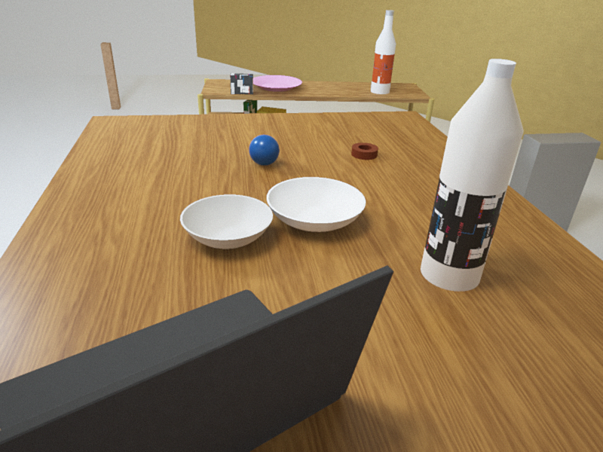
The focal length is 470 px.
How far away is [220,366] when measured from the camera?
0.32 meters

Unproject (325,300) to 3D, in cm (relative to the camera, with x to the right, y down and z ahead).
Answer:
(1.8, 5.5, 34.9)

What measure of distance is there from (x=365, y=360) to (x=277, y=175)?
0.53m

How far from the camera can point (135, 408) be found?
292 mm

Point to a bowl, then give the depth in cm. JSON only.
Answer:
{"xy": [226, 220], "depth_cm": 81.2}

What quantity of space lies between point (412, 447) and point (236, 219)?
0.47 metres

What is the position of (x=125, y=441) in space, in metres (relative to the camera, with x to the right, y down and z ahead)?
(-0.116, 0.142, 0.309)

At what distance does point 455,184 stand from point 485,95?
0.12 m

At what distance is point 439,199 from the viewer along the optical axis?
64.0cm

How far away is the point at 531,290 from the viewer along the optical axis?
0.69 meters

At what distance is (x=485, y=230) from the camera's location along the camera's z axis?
2.064 feet

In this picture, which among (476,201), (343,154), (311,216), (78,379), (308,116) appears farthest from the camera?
(308,116)

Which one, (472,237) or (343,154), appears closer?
(472,237)

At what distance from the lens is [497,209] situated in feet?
2.04

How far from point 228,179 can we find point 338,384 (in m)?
0.59

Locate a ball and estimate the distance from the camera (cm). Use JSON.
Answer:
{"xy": [264, 150], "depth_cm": 99.4}

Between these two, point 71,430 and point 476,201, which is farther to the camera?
point 476,201

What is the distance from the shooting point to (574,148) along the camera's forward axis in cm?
215.6

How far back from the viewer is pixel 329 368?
1.431 ft

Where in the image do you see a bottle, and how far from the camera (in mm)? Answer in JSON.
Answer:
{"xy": [473, 181], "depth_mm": 592}
